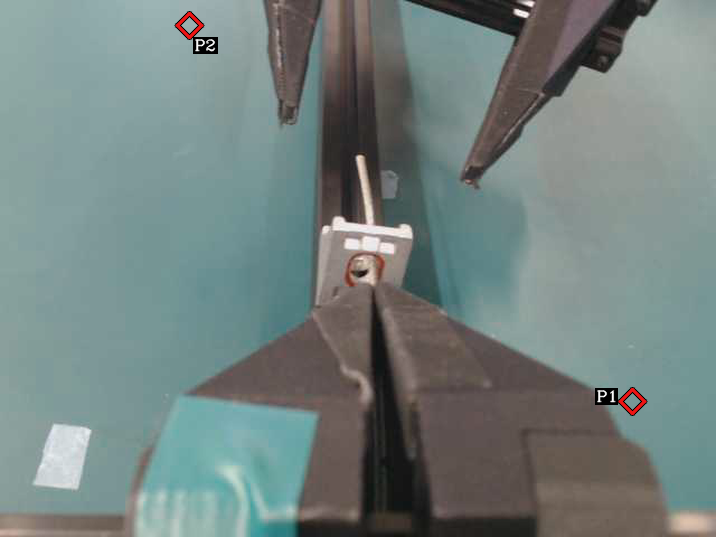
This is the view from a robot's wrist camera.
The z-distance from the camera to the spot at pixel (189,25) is 35.2 cm.
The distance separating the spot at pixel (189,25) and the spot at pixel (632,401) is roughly 26.3 cm.
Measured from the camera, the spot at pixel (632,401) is 23.3 cm away.
